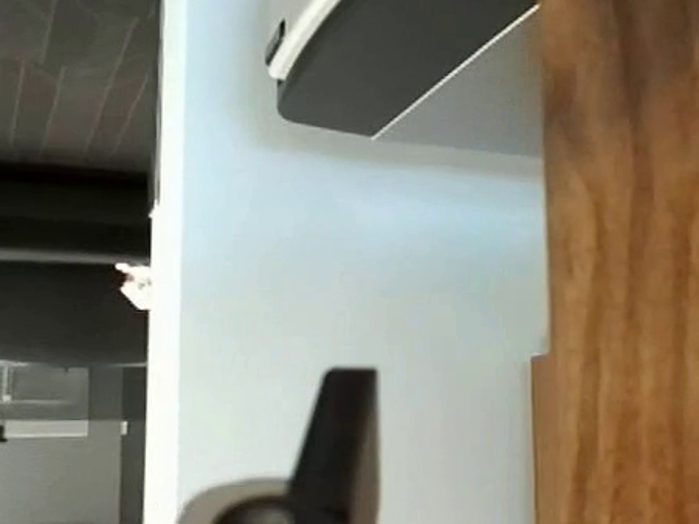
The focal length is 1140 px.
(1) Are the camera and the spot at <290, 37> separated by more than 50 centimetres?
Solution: yes
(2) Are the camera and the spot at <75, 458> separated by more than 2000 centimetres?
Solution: no
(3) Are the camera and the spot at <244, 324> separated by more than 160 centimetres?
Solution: no
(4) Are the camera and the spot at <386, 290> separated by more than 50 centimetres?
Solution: yes
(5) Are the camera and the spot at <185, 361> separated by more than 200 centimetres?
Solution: no
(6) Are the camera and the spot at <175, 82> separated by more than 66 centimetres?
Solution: yes
